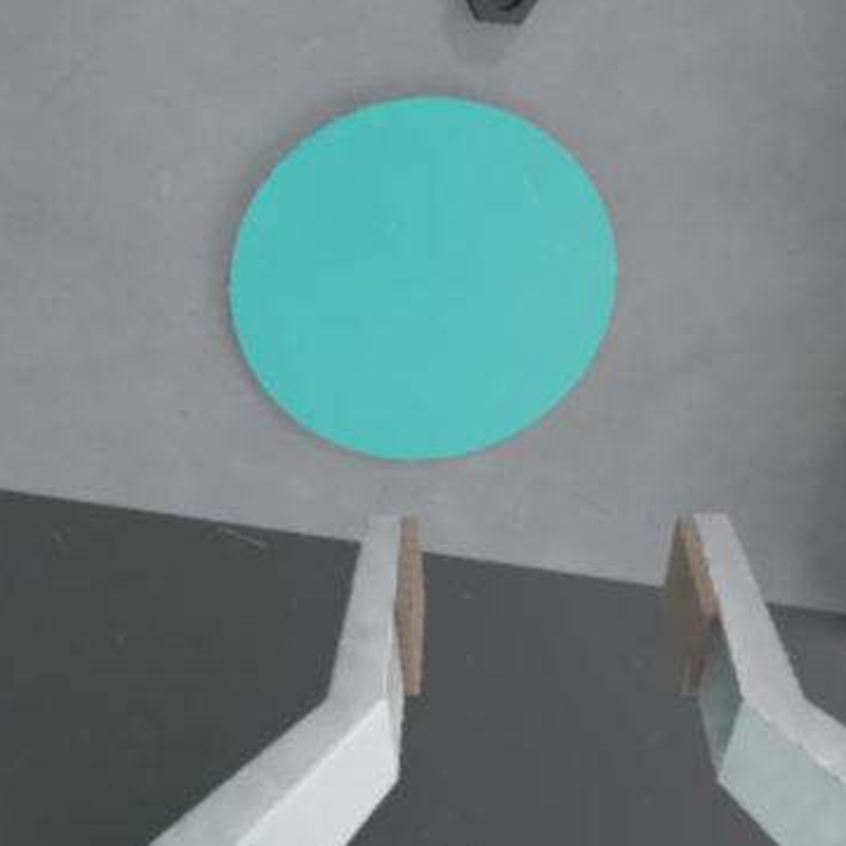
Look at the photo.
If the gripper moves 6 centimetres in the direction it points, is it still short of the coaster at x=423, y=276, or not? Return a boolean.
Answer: True
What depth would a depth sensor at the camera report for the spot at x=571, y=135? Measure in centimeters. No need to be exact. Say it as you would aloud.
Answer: Twenty centimetres.
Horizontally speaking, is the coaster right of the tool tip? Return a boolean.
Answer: False
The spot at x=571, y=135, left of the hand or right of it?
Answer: Right.
